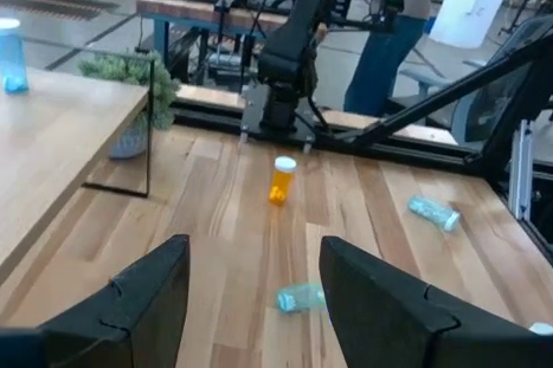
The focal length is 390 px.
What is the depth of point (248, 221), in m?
0.479
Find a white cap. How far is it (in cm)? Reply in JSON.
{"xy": [0, 25], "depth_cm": 34.0}
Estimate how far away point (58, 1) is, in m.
4.424
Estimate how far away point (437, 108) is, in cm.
58.7
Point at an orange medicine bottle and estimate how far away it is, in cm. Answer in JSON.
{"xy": [284, 161], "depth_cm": 49.5}
